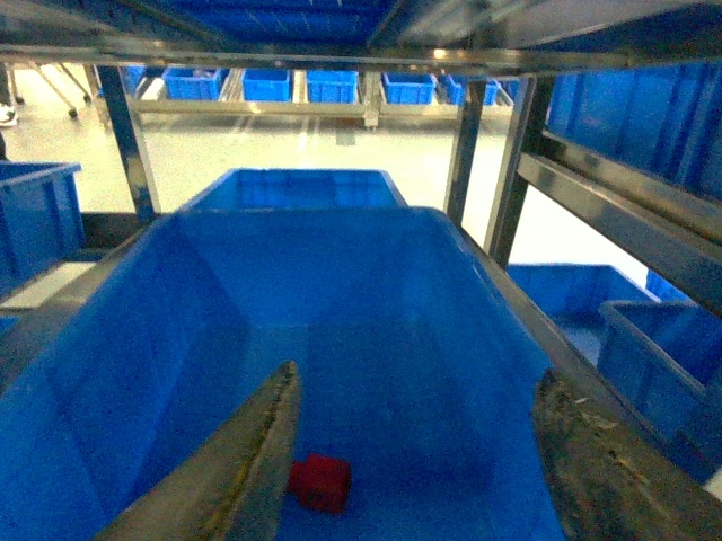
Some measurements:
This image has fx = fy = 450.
The spot at (253, 452) lies at roughly 0.072 meters from the camera.
Of the spot at (669, 147) and the spot at (412, 523), the one in front from the camera's view is the spot at (412, 523).
Relative to the camera, the spot at (212, 187) sits at a depth of 0.774 meters.
Of the spot at (188, 392) and the spot at (181, 481), nearest the camera position is the spot at (181, 481).
From the viewpoint of this photo, the spot at (504, 197) is 0.936 meters away.
In the real scene, the spot at (212, 187) and the spot at (253, 452) are separated by 0.768 meters, point to point.
